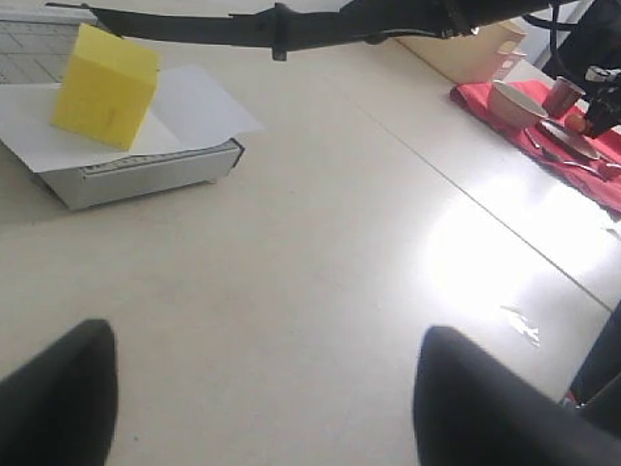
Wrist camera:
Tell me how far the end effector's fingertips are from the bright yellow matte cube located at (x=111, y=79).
~37.0 centimeters.
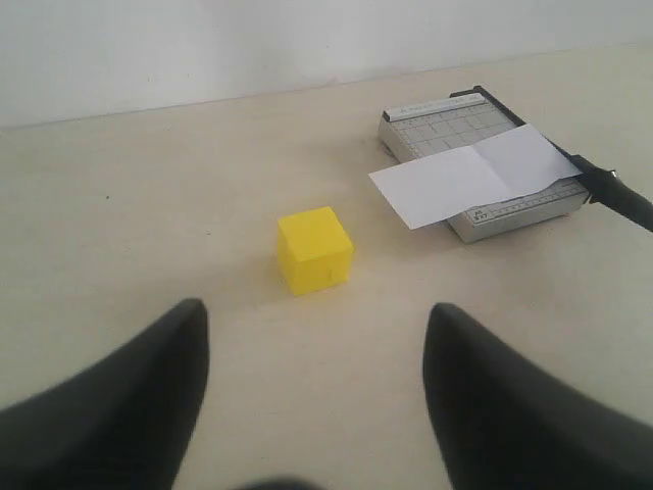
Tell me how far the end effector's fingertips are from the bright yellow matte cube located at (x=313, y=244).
~36.6 centimeters.
